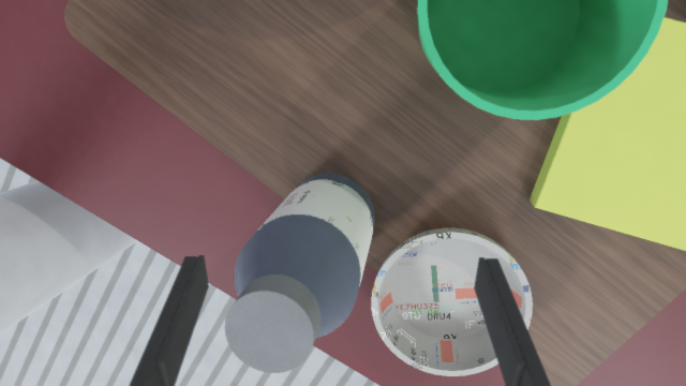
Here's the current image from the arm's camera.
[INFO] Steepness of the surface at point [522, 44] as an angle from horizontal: 0°
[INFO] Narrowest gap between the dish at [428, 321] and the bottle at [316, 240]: 1.0 cm
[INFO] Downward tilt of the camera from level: 73°
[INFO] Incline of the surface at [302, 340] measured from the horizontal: 0°
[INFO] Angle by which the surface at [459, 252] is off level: 0°
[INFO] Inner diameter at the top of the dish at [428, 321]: 7.4 cm
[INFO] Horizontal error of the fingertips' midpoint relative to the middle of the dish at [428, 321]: 7.7 cm
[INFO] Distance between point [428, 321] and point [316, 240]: 12.6 cm
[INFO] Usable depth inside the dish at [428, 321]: 2.1 cm
